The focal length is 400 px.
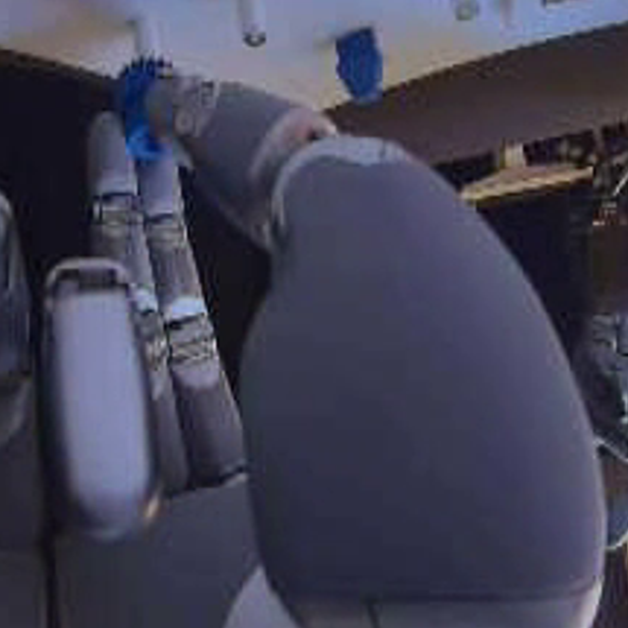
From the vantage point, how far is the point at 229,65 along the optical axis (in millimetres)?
160

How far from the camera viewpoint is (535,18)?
0.492 feet

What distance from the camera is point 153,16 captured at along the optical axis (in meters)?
0.110

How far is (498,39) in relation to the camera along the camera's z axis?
0.177 metres

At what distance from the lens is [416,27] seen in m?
0.158

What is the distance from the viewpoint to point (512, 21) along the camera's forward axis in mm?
155

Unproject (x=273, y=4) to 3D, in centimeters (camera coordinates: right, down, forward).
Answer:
(-1.2, -8.8, 12.2)

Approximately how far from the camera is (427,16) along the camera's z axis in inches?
5.86

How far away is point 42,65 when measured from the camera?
112 millimetres

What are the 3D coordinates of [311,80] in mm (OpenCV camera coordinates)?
(0, -99, 195)

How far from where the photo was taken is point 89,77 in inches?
5.17

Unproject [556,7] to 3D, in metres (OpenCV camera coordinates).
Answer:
(0.112, -0.102, 0.137)
